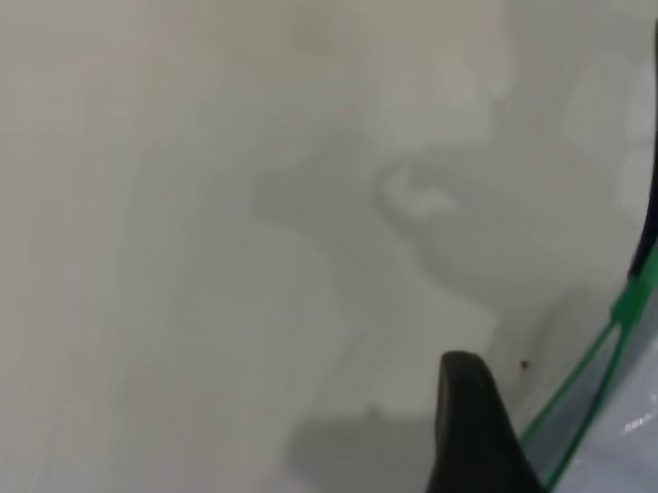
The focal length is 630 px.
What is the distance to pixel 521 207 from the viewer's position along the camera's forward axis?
0.34 meters

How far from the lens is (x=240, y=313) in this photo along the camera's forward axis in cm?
33.4

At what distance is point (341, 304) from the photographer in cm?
33.3

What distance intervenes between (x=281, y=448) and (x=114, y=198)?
16.6 cm

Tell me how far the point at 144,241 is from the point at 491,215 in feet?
0.63

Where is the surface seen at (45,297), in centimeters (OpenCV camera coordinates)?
(-15.7, 2.3, 34.3)

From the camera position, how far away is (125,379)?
1.070ft

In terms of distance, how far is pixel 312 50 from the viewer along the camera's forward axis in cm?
37.5

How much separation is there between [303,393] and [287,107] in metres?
0.17

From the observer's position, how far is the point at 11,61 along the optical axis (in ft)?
1.23

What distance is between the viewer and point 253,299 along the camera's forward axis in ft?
1.10

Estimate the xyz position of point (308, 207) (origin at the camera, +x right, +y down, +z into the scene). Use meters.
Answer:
(-0.015, -0.026, 0.351)

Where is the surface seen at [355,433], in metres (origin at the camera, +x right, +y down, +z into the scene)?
(0.009, 0.088, 0.309)

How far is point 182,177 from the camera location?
0.36m

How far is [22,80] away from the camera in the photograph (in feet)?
1.21

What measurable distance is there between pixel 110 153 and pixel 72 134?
2.5cm

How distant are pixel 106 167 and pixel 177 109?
5.3 centimetres

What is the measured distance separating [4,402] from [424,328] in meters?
0.22
